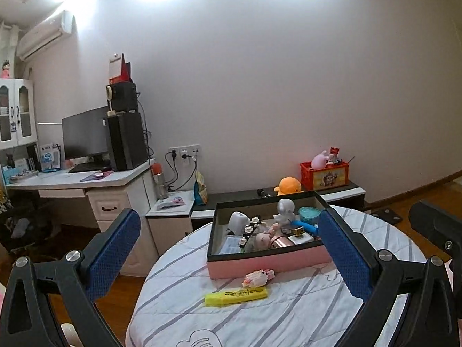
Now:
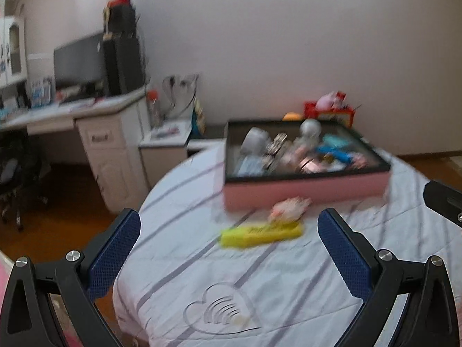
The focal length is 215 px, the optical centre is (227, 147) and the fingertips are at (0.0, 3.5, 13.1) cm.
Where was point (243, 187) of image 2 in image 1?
[222, 263]
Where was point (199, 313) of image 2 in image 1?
out of view
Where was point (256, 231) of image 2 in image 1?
[231, 295]
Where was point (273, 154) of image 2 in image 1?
[248, 234]
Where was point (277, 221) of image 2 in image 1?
[247, 288]
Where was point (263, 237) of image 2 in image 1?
[236, 299]
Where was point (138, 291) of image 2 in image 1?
[144, 334]
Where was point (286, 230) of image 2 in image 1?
[254, 293]
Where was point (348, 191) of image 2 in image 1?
[312, 258]
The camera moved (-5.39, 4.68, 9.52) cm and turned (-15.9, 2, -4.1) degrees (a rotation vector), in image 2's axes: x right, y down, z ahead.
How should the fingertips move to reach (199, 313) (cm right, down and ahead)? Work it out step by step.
Match in image 1: out of view, so can't triangulate
Depth ≈ 15.5 cm
Right of the camera ≈ -2.6 cm
Down from the camera ≈ 15.5 cm
From the fingertips = (right, down, depth) - fingertips = (-2.6, 15.5, 15.5) - (0.0, 3.5, 13.1) = (-2.6, 12.0, 2.4) cm
Between the fingers? no
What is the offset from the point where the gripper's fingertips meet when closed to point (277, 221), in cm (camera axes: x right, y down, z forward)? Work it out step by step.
Match in image 1: (247, 288)
Lens distortion: large, but it mostly cancels out here
With the camera's turn undone = (247, 288) rotated by (15.9, -2, 4.1) degrees = (231, 215)
Shift in x = 231 - 277 = -46 px
Pixels from centre = 231 - 227 = 4 px
Depth = (focal length · move right - pixels from centre · move ahead) / shift = (215 · (-5.39) - 4 · 9.52) / (-46) = (-1158.85 - 38.08) / (-46) = -1196.93 / (-46) = 26.0 cm
Right of the camera ≈ 6.6 cm
Down from the camera ≈ 9.6 cm
From the fingertips = (right, down, depth) - fingertips = (6.6, 9.6, 26.0) - (0.0, 3.5, 13.1) = (6.6, 6.1, 12.9) cm
Between the fingers? no
